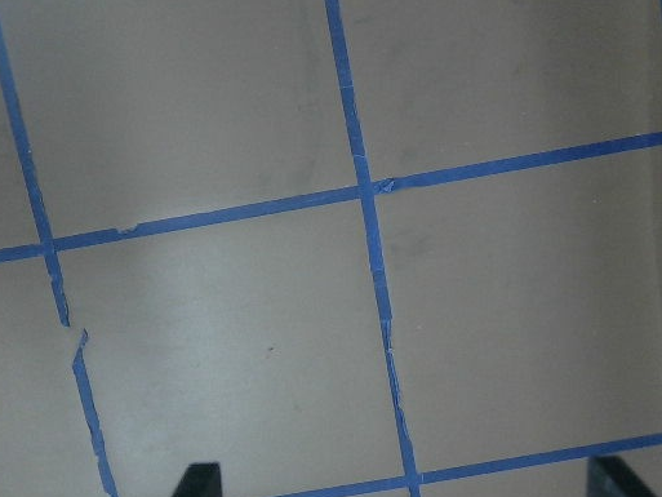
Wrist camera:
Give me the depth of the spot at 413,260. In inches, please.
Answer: 18.1
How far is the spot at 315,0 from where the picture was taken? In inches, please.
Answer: 17.0
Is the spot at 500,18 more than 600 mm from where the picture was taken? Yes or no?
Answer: no
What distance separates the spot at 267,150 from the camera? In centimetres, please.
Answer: 45.1
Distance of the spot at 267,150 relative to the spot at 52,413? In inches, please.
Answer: 10.8
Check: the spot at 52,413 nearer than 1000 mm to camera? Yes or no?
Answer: yes
